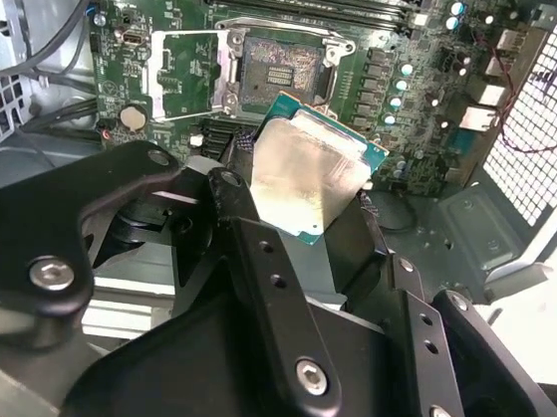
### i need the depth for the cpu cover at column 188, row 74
0.301 meters

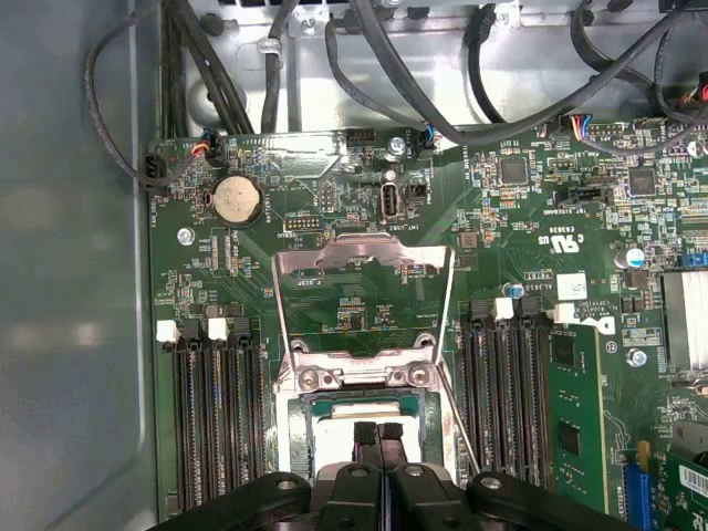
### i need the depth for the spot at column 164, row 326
0.172 meters

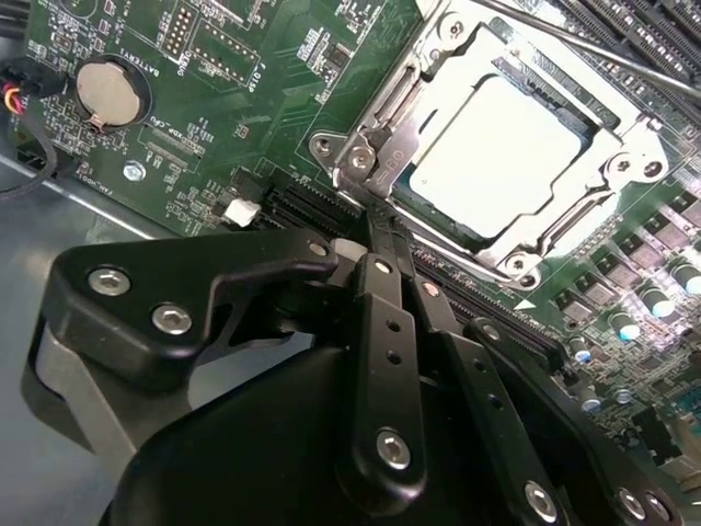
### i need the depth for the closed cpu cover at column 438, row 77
0.126 meters

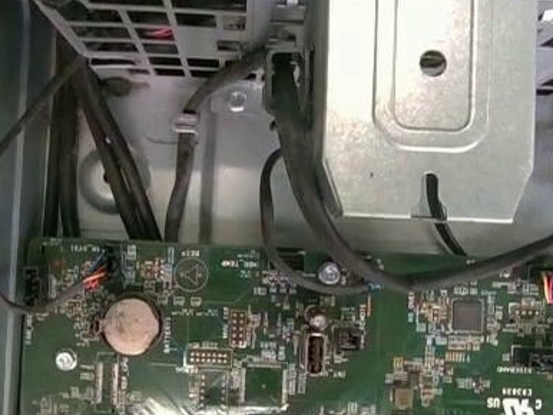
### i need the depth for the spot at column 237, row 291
0.207 meters

